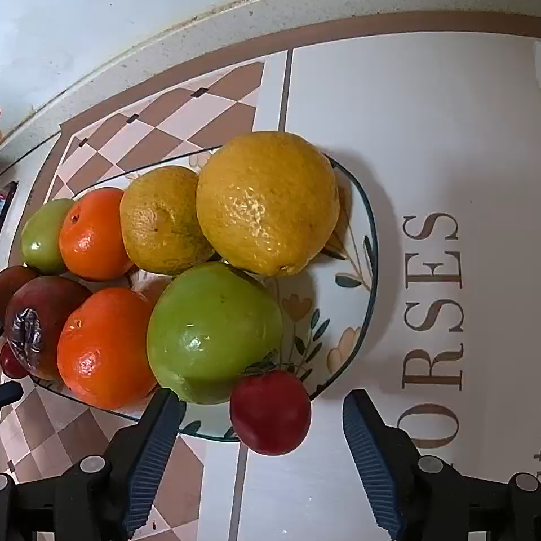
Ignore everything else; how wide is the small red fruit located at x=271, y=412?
Just about 0.028m.
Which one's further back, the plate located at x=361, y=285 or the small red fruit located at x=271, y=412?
The plate is further away.
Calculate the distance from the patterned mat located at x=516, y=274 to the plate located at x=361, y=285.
I'd say 0.080m.
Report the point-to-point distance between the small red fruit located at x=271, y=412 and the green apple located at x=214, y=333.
About 0.035m, straight-line.
